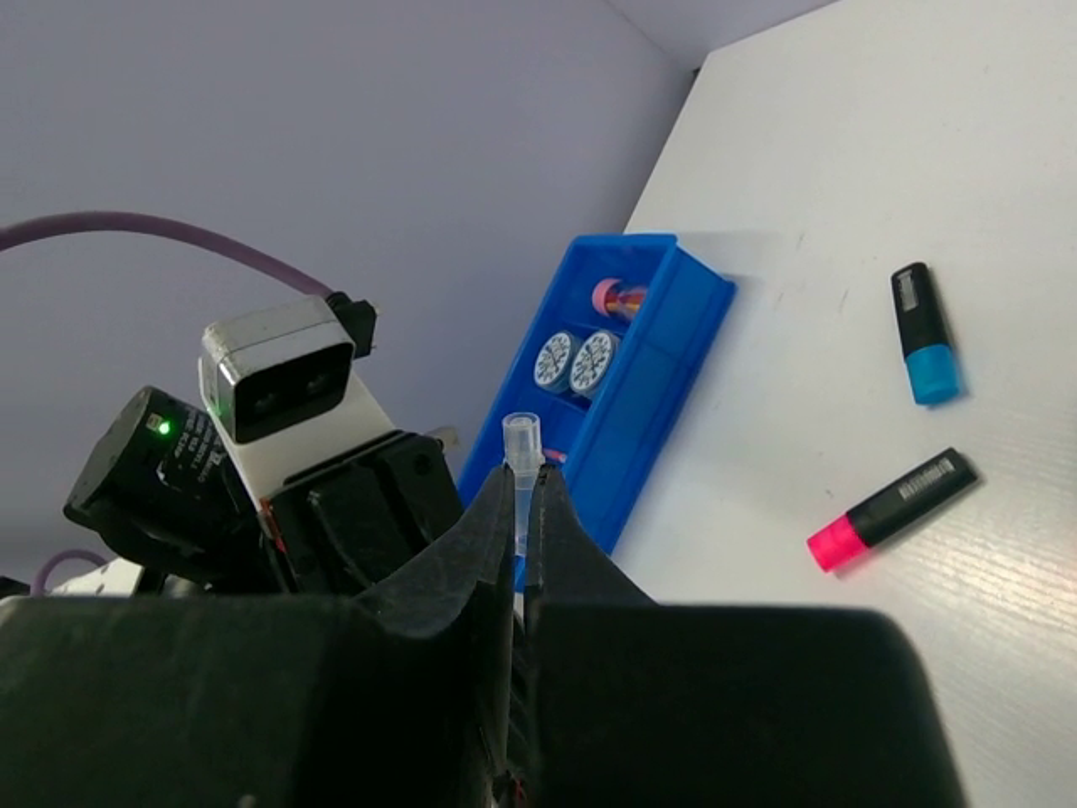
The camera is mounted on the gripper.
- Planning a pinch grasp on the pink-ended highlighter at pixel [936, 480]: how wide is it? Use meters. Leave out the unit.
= 0.023
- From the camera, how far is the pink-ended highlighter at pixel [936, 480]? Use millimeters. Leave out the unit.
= 374
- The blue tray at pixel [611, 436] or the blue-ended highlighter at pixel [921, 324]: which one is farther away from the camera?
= blue tray
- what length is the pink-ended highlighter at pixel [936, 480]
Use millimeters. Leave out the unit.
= 104
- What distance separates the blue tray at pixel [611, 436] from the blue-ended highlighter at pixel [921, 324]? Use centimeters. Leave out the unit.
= 25.5
